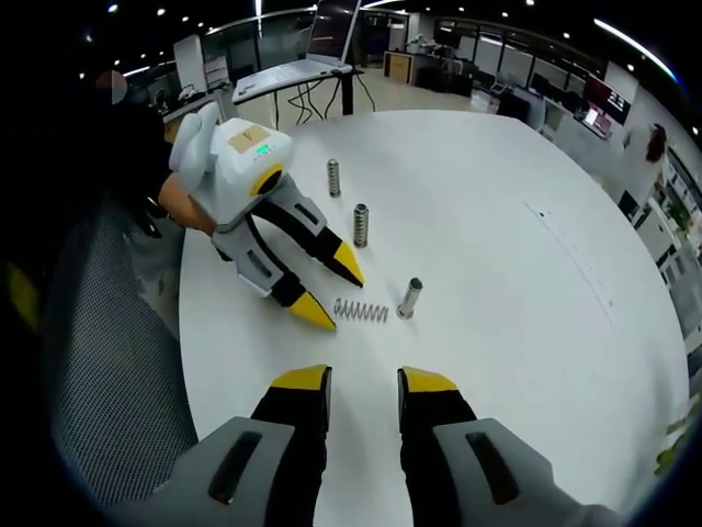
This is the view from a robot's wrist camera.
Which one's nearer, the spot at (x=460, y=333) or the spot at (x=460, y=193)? The spot at (x=460, y=333).
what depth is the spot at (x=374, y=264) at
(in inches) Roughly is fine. 10 inches.
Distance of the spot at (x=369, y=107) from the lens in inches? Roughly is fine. 101 inches.
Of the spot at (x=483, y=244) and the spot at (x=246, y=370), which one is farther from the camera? The spot at (x=483, y=244).
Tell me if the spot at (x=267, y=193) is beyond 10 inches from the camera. No.
